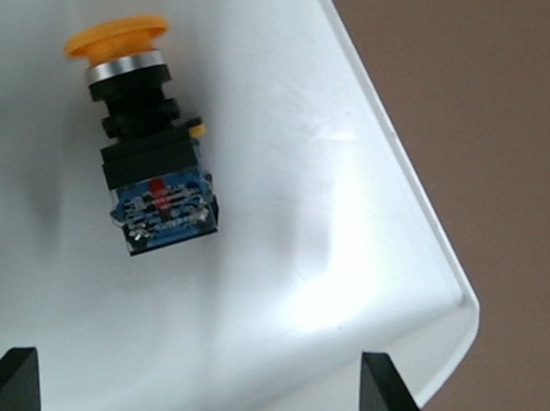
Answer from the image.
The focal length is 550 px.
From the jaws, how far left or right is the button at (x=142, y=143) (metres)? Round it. 0.02 meters to the left
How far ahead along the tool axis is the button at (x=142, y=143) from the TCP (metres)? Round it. 0.03 meters
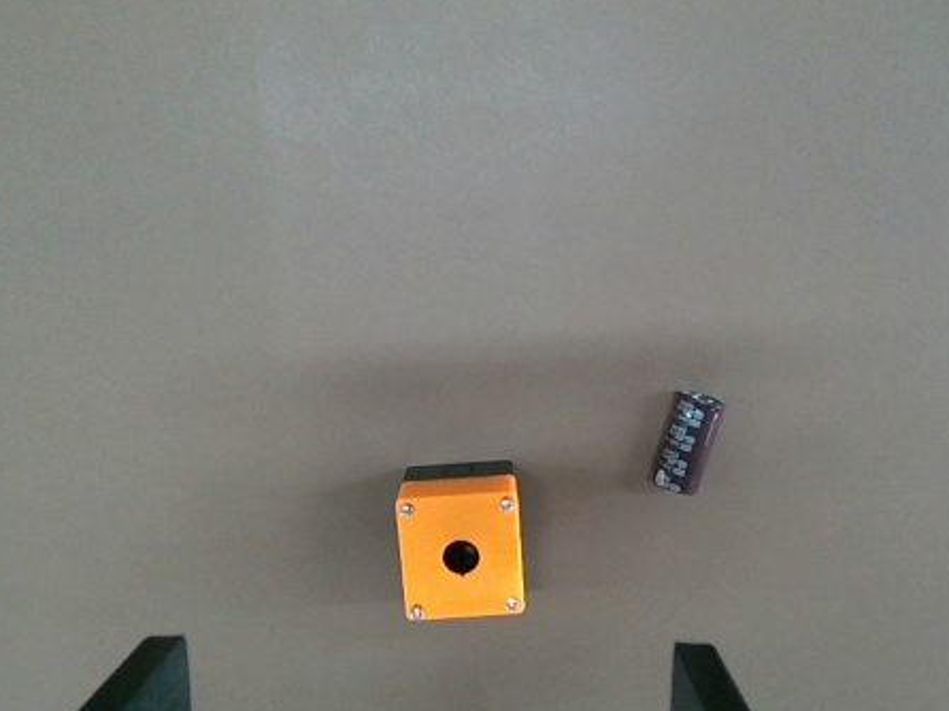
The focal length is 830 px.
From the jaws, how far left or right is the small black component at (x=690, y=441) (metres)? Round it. 0.14 meters to the right
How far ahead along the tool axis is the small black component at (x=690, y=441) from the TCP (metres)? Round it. 0.35 meters
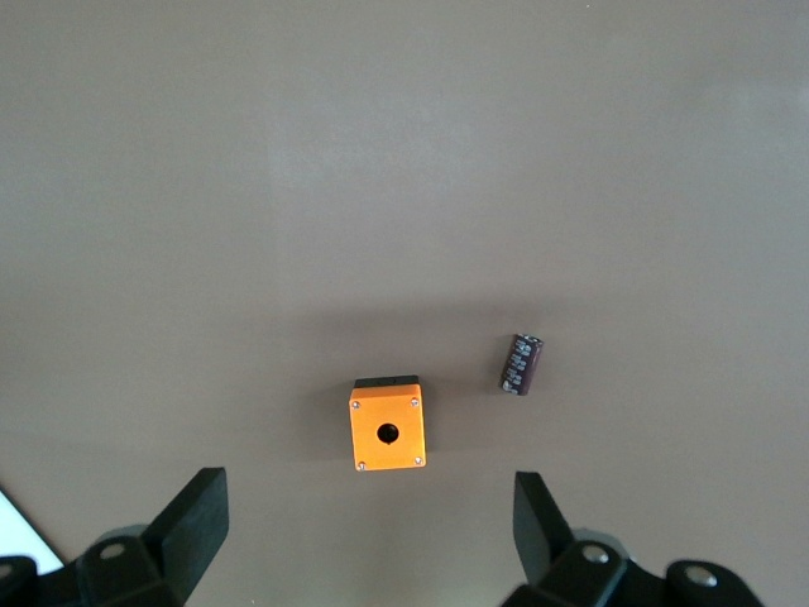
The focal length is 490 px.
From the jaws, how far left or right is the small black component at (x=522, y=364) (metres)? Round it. 0.14 meters to the right
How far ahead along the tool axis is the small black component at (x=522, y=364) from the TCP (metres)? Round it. 0.35 meters
